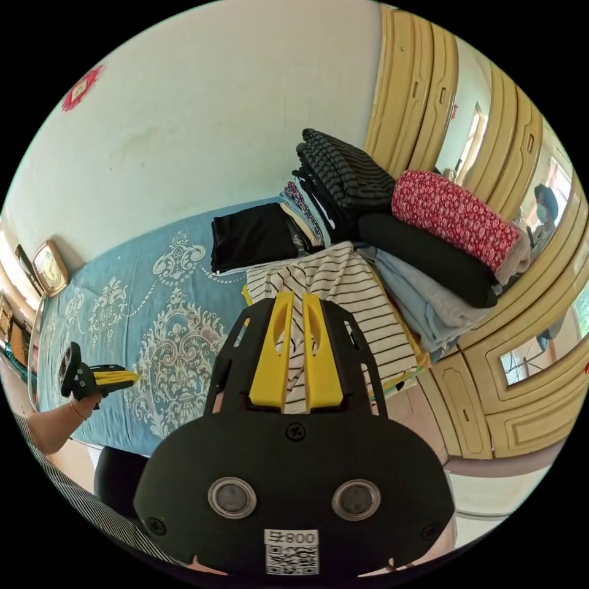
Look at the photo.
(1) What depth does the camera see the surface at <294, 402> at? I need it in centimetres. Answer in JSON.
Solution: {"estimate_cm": 23.3}
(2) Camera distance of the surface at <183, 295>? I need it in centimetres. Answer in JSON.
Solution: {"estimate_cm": 48.8}
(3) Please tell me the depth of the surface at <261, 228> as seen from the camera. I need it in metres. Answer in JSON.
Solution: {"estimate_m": 0.657}
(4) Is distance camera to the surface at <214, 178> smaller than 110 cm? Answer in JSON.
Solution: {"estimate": true}
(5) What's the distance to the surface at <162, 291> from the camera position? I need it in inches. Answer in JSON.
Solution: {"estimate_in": 19.4}
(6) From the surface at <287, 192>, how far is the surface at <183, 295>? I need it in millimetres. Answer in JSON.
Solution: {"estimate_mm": 582}
